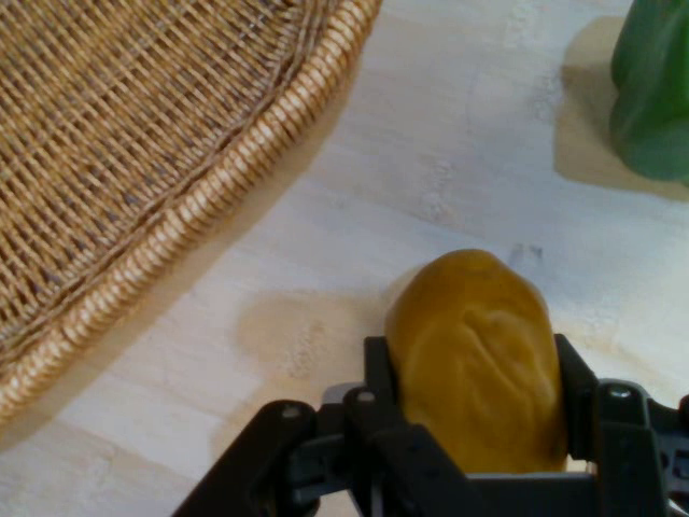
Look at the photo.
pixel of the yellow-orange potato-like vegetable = (474, 345)
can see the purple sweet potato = No
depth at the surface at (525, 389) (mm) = 151
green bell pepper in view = Yes
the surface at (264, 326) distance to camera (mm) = 258
